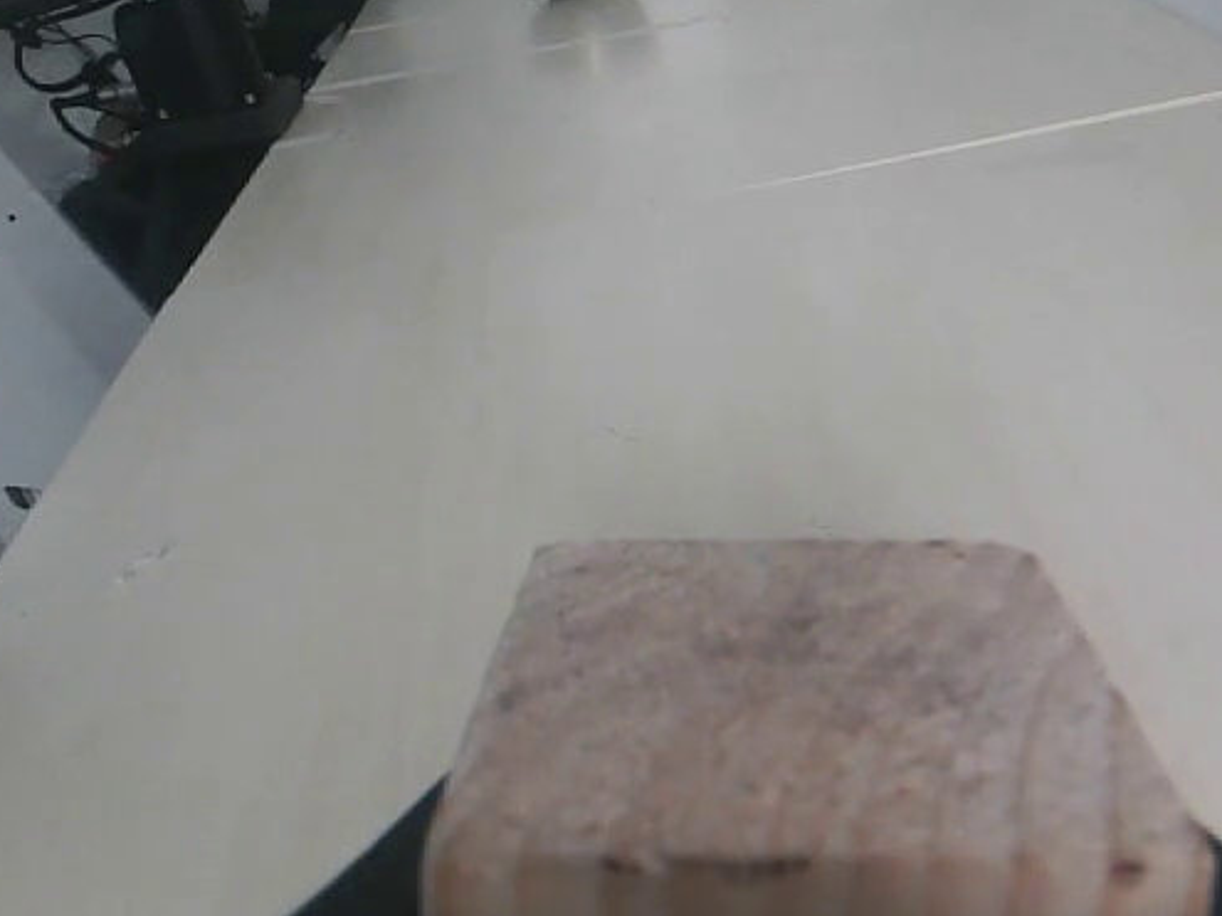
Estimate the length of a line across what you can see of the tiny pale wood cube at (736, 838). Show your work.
True size ≈ 4.7 cm
Endpoints: (430, 838), (1201, 838)
Apparent size = 1201 − 430 = 771 px
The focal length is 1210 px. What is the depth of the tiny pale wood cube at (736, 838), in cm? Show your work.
Distance = focal length × true size ÷ apparent size = 1210 × 4.7 ÷ 771 = 7.4 cm
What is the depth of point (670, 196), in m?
0.766
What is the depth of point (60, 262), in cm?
121.9
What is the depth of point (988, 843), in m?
0.072
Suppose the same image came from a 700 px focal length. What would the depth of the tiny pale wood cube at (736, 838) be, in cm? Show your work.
Distance = focal length × true size ÷ apparent size = 700 × 4.7 ÷ 771 = 4.3 cm
